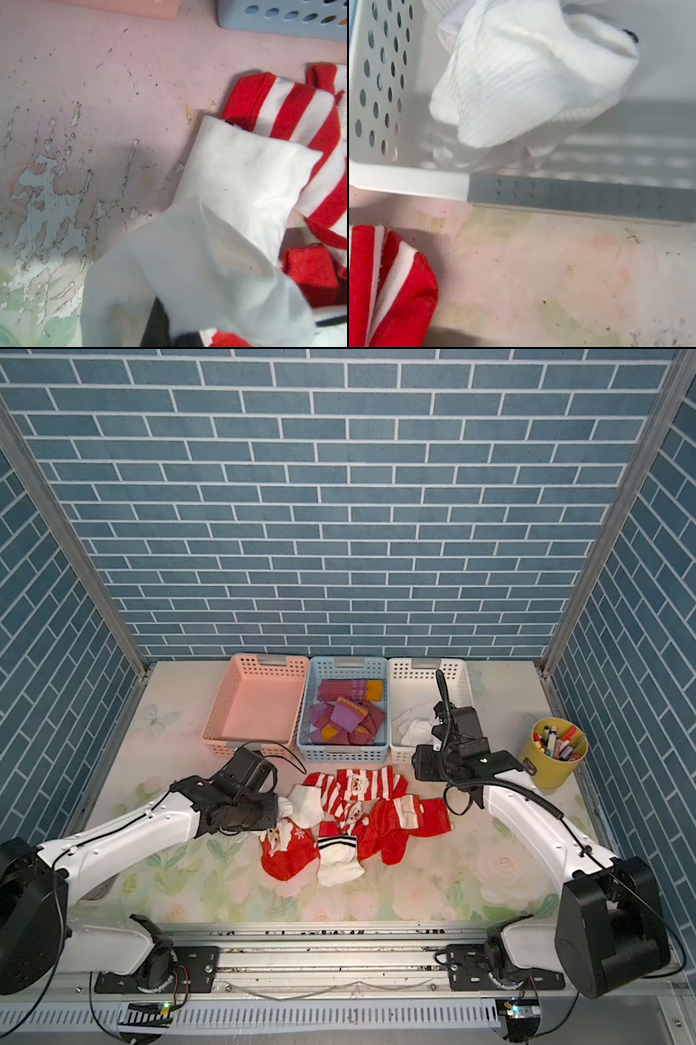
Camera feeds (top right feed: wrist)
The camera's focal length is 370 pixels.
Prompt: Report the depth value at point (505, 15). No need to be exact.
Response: 7 inches

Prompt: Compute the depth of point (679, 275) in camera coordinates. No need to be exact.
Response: 9 inches

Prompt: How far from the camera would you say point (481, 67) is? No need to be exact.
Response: 7 inches

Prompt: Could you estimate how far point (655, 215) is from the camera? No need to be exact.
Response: 6 inches

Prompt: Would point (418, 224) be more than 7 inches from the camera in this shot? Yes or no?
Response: Yes

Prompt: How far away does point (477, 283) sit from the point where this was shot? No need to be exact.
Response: 9 inches

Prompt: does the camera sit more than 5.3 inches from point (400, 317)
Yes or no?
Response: Yes

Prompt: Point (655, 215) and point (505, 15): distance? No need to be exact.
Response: 4 inches

